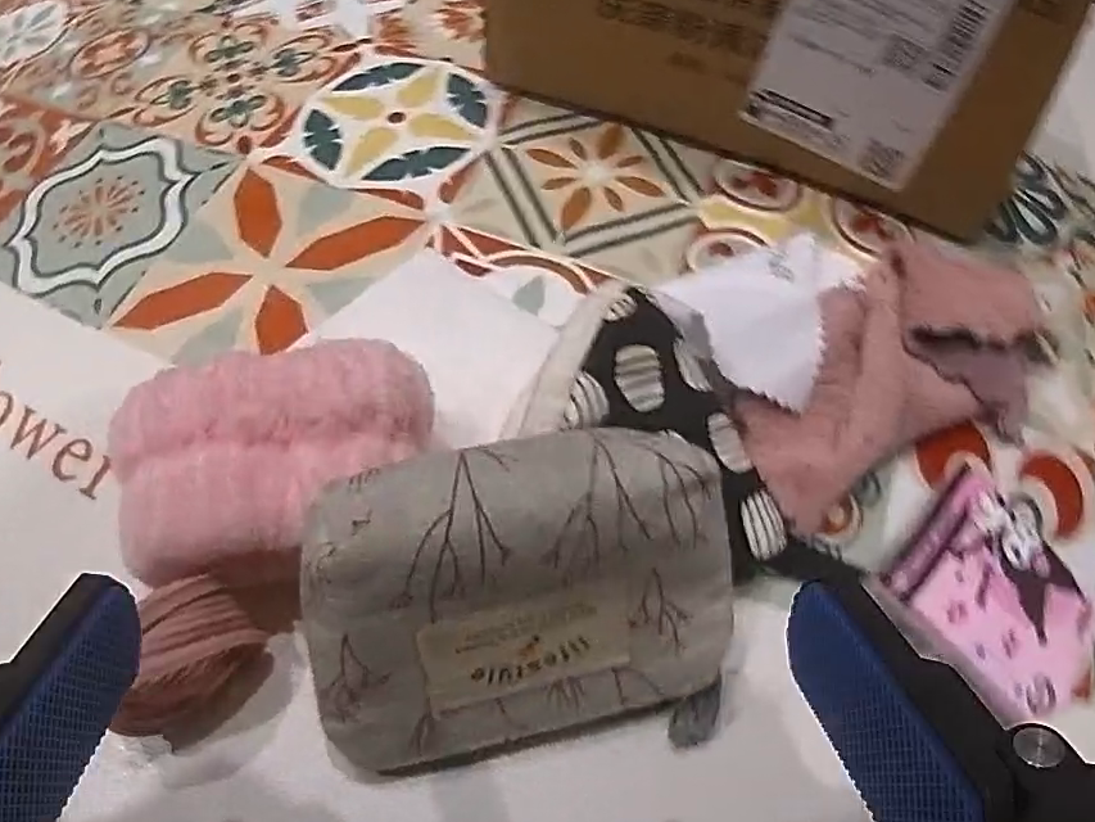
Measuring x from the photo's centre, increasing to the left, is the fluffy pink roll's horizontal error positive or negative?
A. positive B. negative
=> A.
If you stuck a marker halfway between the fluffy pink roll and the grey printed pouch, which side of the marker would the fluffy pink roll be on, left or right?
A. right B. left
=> B.
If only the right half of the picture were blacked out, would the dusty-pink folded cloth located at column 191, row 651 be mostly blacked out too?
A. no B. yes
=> A.
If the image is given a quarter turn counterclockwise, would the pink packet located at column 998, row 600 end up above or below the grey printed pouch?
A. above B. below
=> A.
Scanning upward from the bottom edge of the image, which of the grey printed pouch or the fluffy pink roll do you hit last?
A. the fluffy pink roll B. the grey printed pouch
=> A.
